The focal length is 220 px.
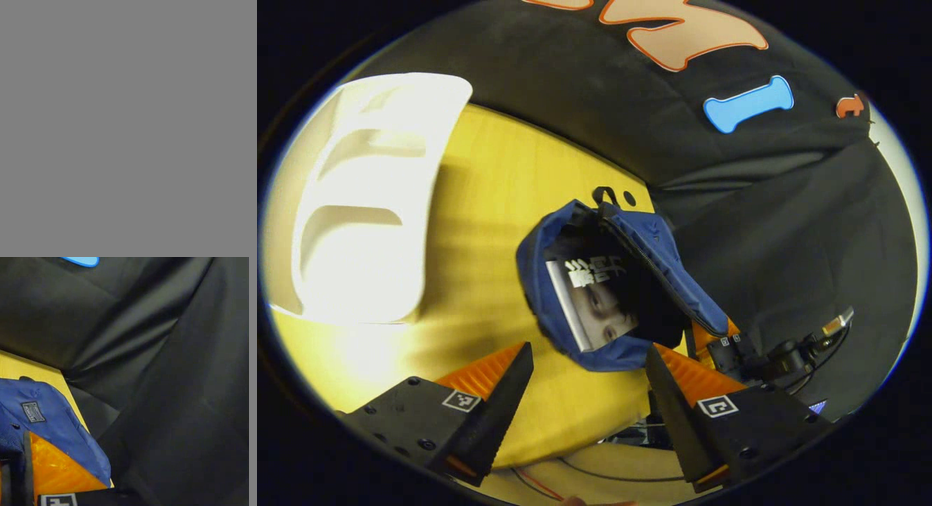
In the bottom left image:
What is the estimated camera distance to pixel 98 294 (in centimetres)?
52.3

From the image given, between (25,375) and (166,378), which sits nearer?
(25,375)

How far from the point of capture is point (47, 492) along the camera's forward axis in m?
0.091

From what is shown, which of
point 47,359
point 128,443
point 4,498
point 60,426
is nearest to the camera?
point 4,498

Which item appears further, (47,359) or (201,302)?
(201,302)

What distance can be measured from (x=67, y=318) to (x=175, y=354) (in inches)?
17.21

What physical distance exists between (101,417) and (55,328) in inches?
17.62

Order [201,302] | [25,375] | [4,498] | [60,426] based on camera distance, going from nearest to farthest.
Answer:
[4,498]
[60,426]
[25,375]
[201,302]

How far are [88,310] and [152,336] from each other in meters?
0.279

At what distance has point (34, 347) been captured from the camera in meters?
0.533

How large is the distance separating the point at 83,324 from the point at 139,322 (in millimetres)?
192

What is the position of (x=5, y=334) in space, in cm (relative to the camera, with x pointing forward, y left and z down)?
(46.4, 29.4, -13.3)

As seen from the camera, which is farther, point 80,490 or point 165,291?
point 165,291

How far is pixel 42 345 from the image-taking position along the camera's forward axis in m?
0.543

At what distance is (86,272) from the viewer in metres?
0.462

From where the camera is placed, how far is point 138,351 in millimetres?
749

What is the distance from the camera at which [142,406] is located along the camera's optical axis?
83.0cm

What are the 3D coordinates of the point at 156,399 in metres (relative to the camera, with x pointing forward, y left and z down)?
(0.812, -0.125, 0.078)

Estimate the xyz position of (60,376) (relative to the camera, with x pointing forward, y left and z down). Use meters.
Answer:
(0.621, 0.188, -0.016)

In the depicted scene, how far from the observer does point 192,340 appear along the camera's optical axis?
0.759 m

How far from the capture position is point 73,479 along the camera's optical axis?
0.107m

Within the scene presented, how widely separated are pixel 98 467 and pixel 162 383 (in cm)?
55.1

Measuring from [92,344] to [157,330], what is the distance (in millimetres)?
251
